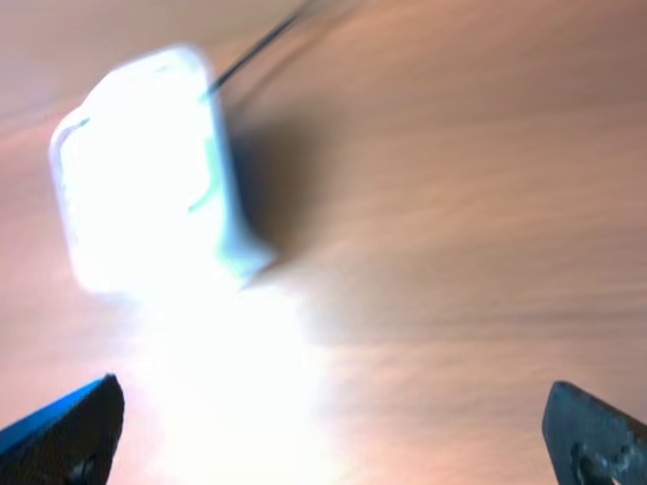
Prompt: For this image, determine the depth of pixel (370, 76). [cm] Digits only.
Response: 30.0

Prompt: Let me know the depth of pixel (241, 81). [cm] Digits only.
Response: 34.4

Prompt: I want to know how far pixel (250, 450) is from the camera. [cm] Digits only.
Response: 27.7

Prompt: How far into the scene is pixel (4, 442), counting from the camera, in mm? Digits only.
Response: 66

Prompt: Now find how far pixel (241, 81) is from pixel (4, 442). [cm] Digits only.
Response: 32.0

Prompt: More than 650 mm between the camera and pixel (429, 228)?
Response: no

